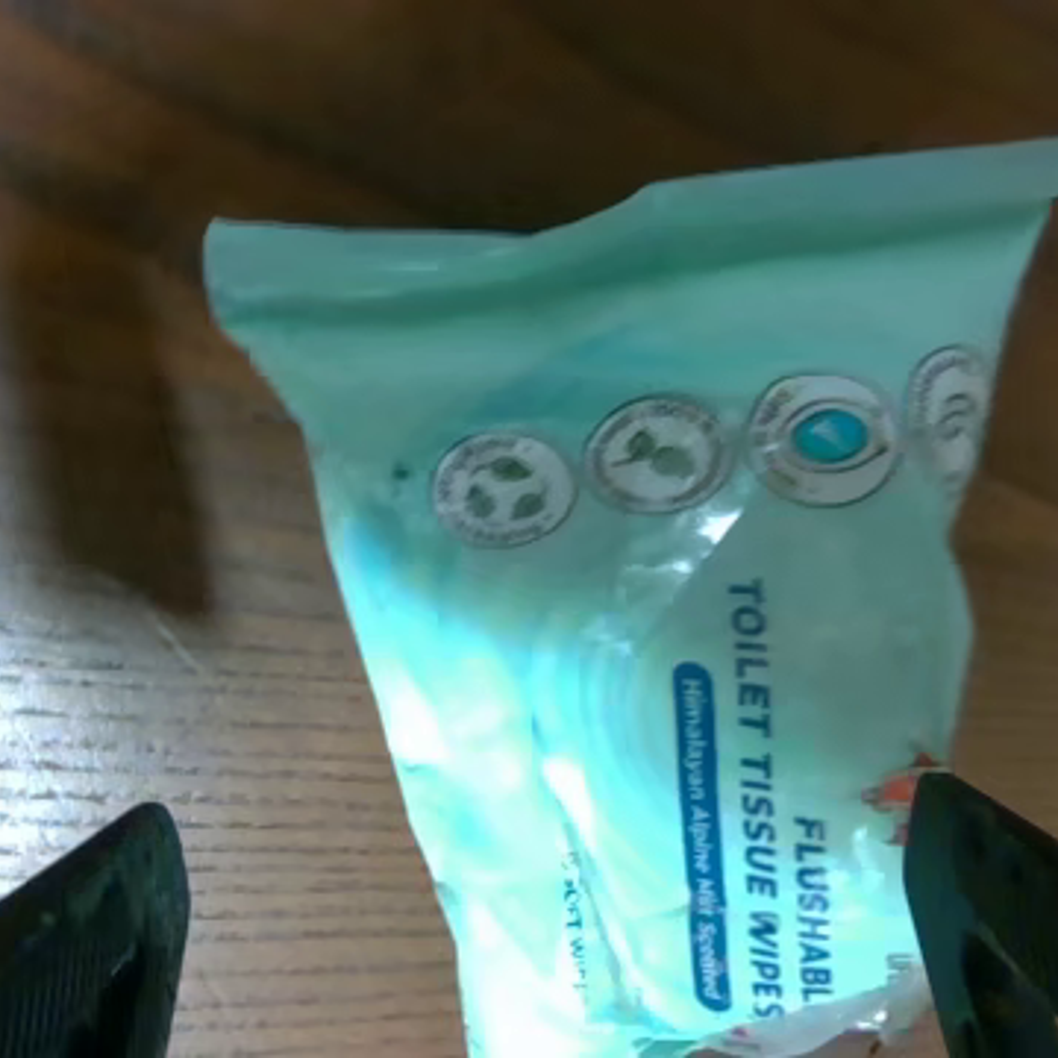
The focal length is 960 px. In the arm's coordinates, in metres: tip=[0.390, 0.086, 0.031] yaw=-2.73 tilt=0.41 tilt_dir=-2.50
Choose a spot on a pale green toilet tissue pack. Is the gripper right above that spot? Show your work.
Pale green toilet tissue pack: pixel (639, 407)
Where the gripper would land: (443, 748)
Gap right in the picture: about 0.022 m
Gap up in the picture: about 0.042 m
Picture right, in the arm's axes = (cos(yaw), sin(yaw)) = (cos(-2.73), sin(-2.73)) = (-0.916, -0.400)
Picture up, in the arm's axes = (-sin(yaw), cos(yaw)) = (0.400, -0.916)
Move = gap right * picture right + gap up * picture up = 0.022 * (-0.916, -0.400) + 0.042 * (0.400, -0.916) = (-0.003, -0.047) m
New position = tip + move = (0.390, 0.086) + (-0.003, -0.047) = (0.387, 0.039) m
Distance to move = sqrt((-0.003)^2 + (-0.047)^2) = 0.047 m
Lined up (within 0.02 m)? 0.047 >= 0.02, so no
